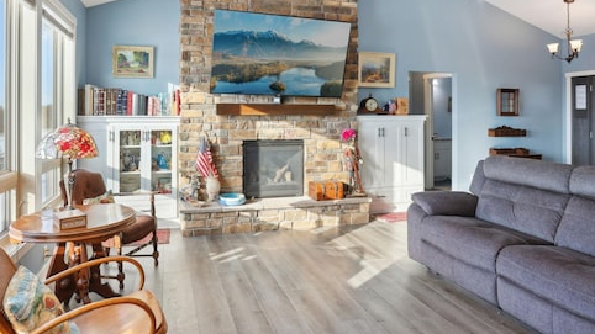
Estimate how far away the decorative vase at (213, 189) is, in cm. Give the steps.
Endpoints: (212, 176), (214, 201)
Actual size ≈ 28.8 cm
Apparent size = √((214 - 212)² + (201 - 176)²) = 25 px
Focal length ≈ 430 px
Depth = focal length · actual size / apparent size = 430 · 28.8 / 25 = 495.4 cm
